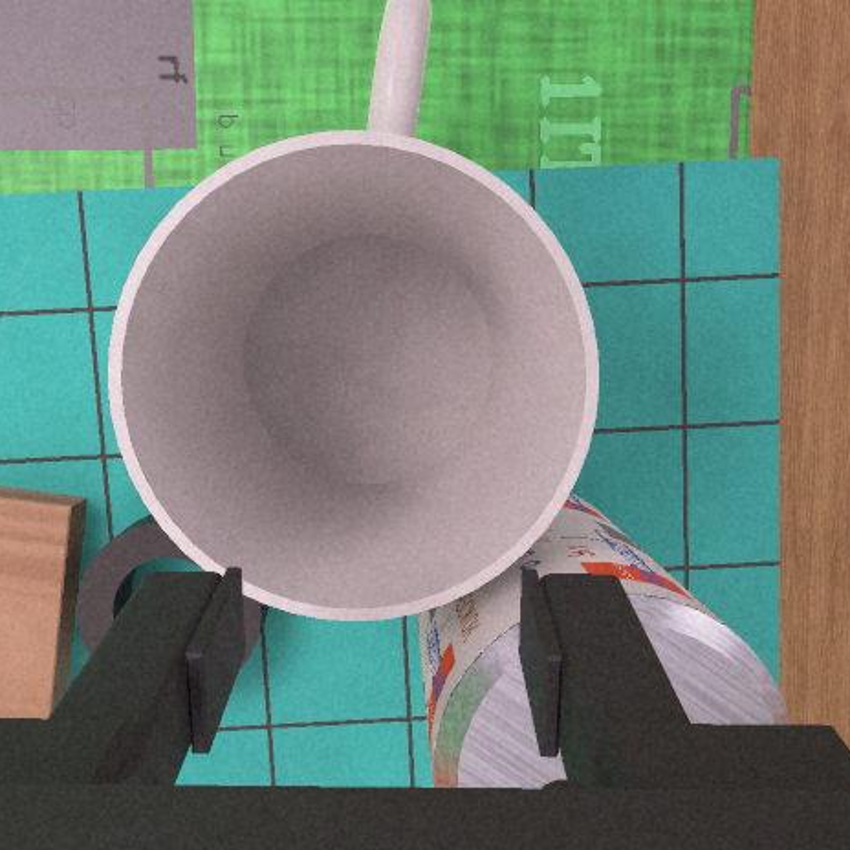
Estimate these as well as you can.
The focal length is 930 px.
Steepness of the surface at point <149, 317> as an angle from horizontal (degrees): 88
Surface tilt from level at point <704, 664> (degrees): 0
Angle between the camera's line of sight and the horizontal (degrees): 83
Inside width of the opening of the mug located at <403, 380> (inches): 3.4
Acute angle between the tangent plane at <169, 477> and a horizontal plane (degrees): 88
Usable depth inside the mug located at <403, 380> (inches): 4.0
